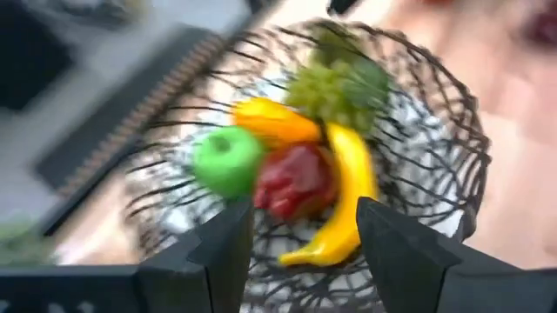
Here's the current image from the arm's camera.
> Which would survive longer if the image were gradually cropped from the left: the green apple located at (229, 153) or the yellow banana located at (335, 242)?
The yellow banana
> To set a cup at the far left of the pair in the image, next to which object should it go, the green apple or the yellow banana?
The green apple
> A curtain is lowered over the photo from its top edge. Which of the yellow banana or the green apple gets covered first?
The green apple
> Scanning the photo from top to bottom, do you reach the yellow banana after the green apple?
Yes
